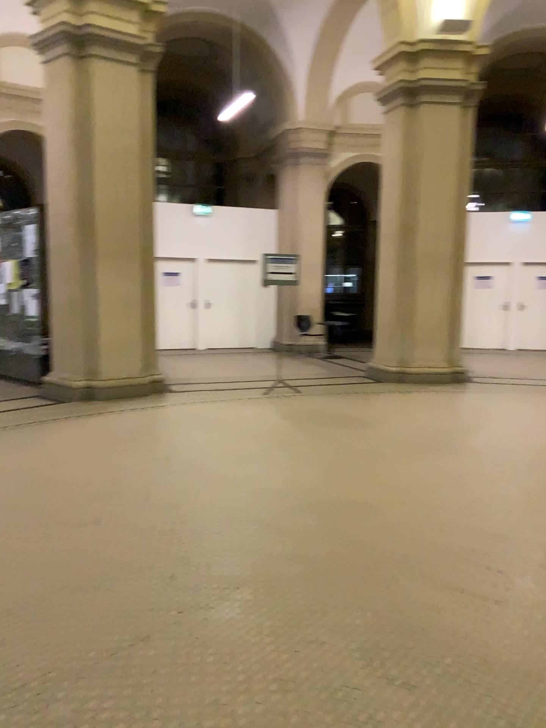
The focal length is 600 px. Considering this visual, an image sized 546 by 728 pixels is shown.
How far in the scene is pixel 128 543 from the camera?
10.5 ft

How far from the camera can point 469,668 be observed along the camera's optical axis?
2219 mm

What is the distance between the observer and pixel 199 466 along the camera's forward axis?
459cm

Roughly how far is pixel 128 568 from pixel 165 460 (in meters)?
1.80

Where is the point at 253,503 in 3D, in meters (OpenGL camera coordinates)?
(-0.12, -0.94, -3.84)

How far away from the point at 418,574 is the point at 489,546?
1.96 feet

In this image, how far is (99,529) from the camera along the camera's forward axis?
3.38 metres

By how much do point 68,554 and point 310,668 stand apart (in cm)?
147

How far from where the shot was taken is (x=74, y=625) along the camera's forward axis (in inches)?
95.4

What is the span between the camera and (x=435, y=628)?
246 centimetres

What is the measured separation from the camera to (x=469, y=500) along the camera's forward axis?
3963 mm

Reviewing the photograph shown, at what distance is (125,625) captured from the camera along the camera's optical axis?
2.43 metres

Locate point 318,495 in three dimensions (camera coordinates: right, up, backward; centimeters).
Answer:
(31, -92, -401)

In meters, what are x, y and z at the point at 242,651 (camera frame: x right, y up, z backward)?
(-0.11, -1.11, -2.27)

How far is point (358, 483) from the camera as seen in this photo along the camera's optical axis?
4254 mm

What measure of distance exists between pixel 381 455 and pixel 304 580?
7.35 feet
